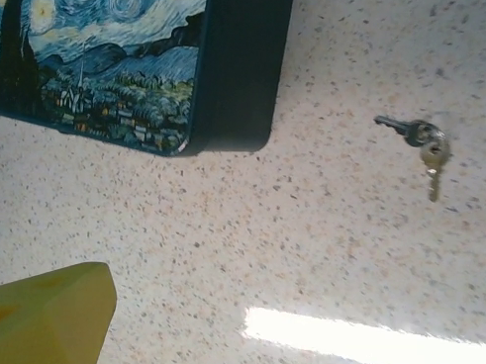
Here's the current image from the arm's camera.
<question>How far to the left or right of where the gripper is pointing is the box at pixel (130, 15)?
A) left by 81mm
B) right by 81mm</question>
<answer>A</answer>
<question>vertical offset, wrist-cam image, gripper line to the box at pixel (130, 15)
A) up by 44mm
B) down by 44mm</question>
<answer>A</answer>
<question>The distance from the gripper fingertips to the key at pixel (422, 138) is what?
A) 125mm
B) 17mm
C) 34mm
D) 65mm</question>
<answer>A</answer>
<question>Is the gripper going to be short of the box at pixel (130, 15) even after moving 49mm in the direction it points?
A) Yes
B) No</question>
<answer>A</answer>
